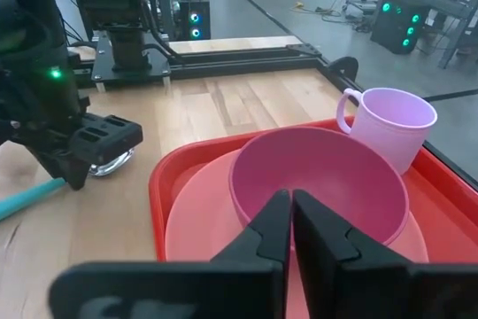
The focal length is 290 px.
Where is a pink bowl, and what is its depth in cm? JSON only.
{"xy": [306, 159], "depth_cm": 30.4}
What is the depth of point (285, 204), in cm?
9.0
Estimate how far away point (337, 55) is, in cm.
301.6
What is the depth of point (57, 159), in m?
0.270
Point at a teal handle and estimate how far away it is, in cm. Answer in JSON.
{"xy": [3, 208], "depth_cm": 27.9}
